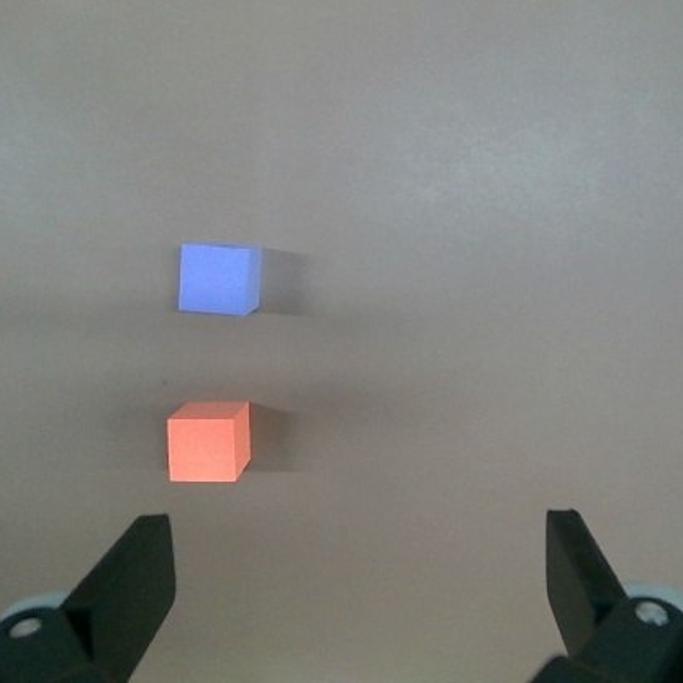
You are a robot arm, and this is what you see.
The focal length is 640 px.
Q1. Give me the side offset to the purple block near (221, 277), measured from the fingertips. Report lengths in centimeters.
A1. left by 14.4 centimeters

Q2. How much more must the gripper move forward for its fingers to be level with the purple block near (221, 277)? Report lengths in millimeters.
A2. about 400 millimeters

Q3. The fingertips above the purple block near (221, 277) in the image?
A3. no

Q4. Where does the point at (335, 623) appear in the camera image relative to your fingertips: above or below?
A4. below

